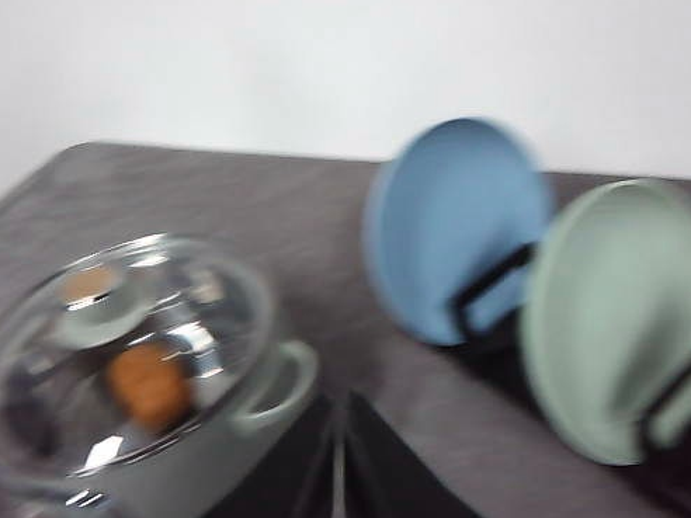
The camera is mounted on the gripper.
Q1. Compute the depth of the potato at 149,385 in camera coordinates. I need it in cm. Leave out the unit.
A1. 49.7

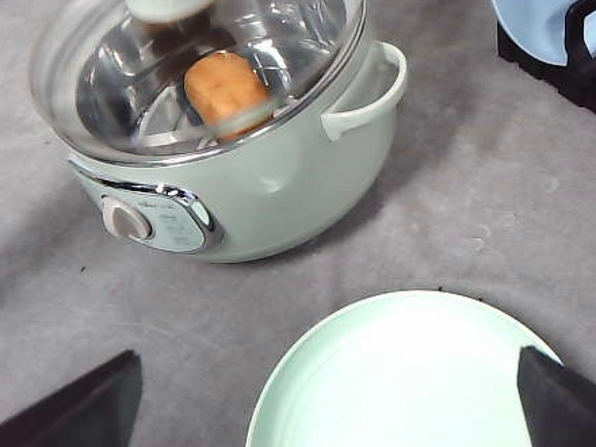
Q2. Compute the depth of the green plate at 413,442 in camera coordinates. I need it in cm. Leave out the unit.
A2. 36.4

